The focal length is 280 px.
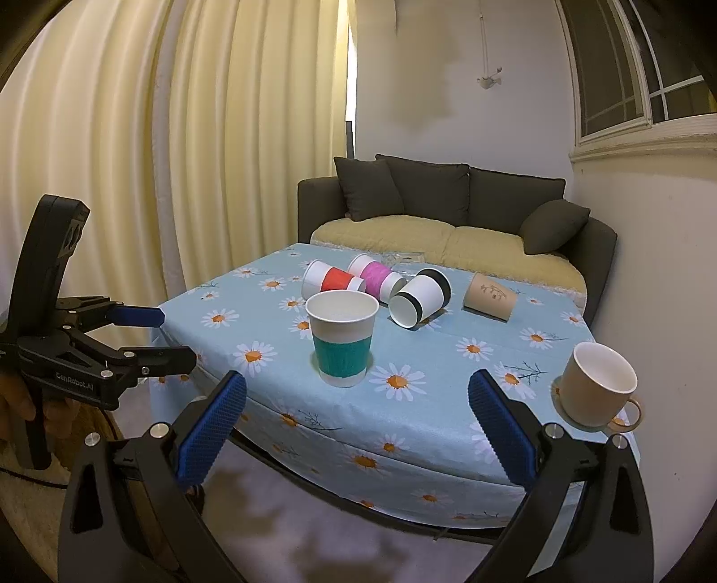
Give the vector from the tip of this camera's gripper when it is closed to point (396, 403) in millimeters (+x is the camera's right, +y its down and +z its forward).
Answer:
(43, 74, 144)

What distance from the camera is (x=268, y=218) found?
1.265m

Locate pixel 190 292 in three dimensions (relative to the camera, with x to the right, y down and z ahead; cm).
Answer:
(-34.4, -1.2, 50.0)

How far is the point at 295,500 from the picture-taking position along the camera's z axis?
0.491 meters

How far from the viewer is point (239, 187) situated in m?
1.048

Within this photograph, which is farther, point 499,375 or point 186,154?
point 186,154

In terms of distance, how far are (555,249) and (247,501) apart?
1309mm

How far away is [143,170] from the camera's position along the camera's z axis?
1.987ft

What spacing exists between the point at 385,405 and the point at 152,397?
0.490m

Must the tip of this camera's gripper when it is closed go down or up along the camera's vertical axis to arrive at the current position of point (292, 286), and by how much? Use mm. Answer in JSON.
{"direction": "up", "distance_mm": 59}

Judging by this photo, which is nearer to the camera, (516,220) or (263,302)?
(263,302)

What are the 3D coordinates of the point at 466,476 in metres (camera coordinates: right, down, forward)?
(0.113, 0.182, 0.221)

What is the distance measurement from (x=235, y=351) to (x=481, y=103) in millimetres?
1692

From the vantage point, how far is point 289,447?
1.161 ft

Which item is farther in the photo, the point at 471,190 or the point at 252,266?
the point at 471,190

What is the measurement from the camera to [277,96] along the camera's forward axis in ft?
3.364

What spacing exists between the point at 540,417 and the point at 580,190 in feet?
4.550

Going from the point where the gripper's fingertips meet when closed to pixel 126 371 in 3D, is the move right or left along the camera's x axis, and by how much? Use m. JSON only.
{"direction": "left", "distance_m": 0.122}

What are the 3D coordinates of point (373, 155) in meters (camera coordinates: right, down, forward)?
(0.117, -0.917, 1.602)

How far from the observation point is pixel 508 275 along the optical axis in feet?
2.786

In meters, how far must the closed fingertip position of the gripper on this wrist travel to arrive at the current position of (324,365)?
0.166

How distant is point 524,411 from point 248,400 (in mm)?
347

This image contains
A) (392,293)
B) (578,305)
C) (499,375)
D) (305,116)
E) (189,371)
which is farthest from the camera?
(305,116)

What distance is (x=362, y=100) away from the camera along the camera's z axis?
147.5 centimetres

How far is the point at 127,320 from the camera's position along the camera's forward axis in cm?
18.4

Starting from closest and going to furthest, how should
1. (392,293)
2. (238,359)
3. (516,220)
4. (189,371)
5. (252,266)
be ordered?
(189,371) → (238,359) → (392,293) → (252,266) → (516,220)

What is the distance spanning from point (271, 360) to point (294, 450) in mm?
146
